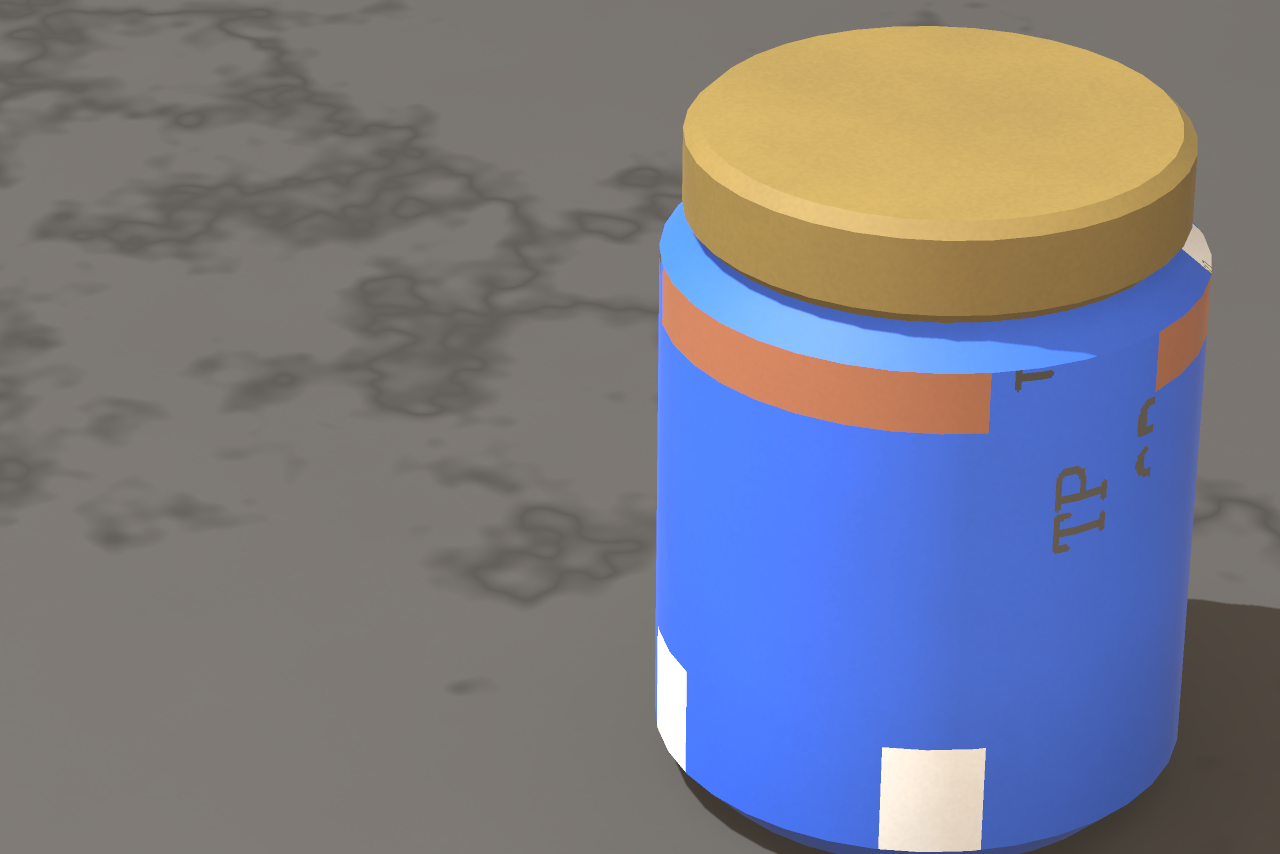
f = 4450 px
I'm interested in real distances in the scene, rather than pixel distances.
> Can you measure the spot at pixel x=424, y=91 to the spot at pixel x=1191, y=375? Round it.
30 centimetres or so.
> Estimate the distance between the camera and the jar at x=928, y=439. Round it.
I'd say 60 centimetres.
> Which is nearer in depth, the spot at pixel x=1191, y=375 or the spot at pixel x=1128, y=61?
Pretty sure it's the spot at pixel x=1191, y=375.
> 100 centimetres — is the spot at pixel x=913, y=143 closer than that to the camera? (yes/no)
yes
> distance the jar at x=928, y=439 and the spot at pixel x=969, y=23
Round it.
roughly 33 centimetres
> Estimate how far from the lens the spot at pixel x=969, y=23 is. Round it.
The depth is 91 centimetres.
